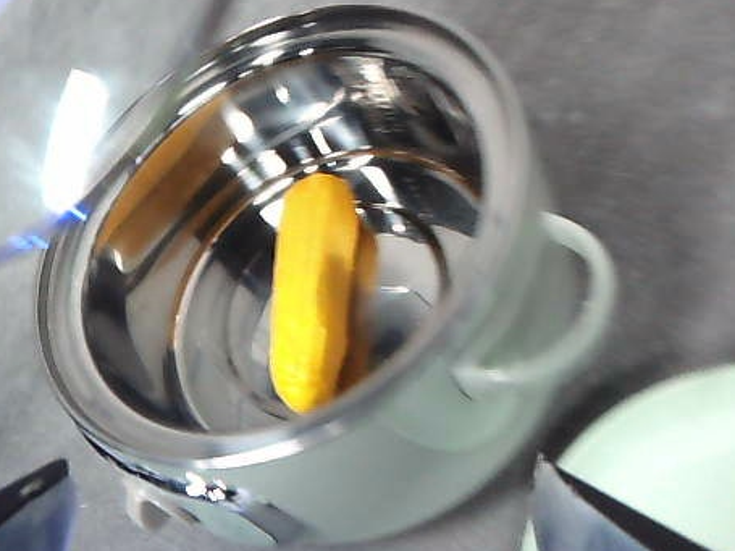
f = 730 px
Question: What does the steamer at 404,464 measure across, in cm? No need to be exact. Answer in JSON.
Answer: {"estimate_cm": 21}

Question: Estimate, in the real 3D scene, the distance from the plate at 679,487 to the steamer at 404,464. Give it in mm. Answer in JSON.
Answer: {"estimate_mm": 129}

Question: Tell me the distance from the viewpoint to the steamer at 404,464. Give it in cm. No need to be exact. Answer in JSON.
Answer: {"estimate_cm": 29}

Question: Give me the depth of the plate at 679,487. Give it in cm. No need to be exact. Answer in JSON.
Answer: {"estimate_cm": 32}

